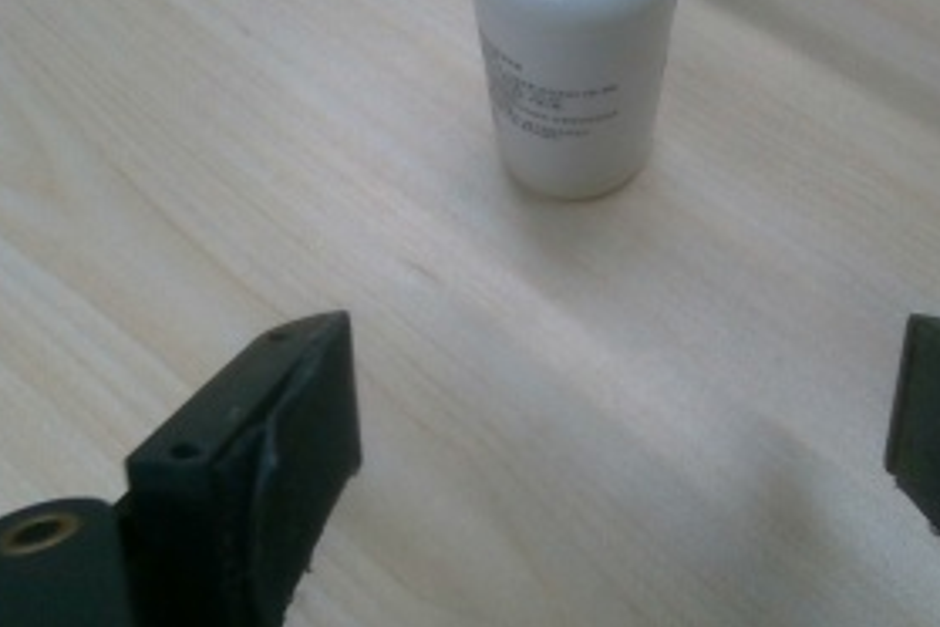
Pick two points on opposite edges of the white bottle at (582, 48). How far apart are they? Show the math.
Physical size ~ 2.7 cm
Endpoints: (483, 48), (665, 48)
Apparent size = 665 - 483 = 182 px
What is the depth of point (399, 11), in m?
0.160
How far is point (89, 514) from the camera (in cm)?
6.2
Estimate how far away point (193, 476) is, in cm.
6.1
